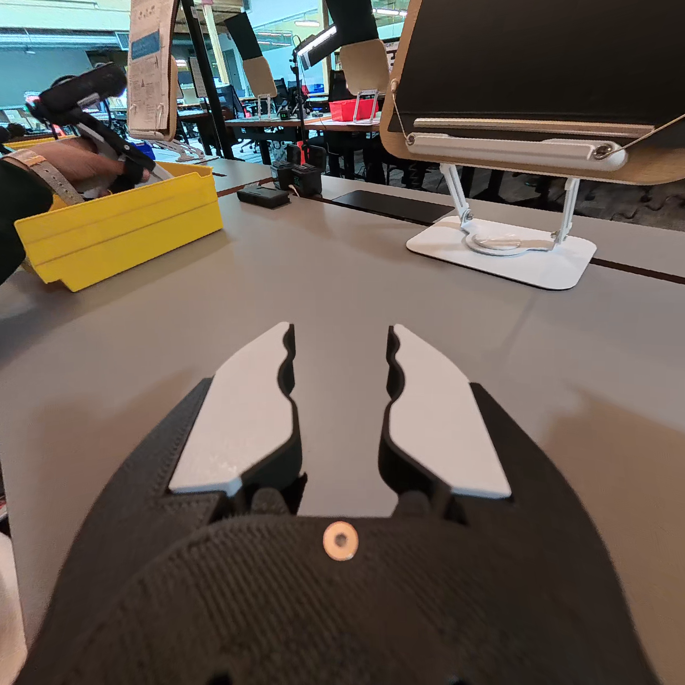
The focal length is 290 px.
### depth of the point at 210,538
I'd say 0.050 meters.

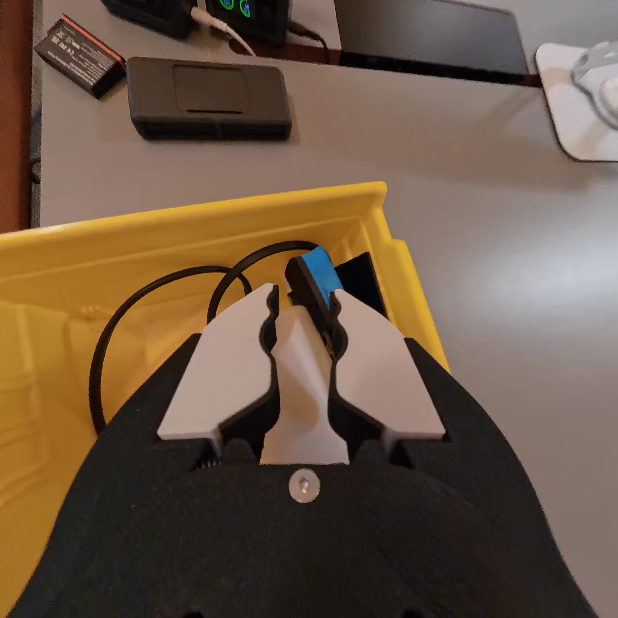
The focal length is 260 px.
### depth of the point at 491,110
I'd say 0.309 meters.

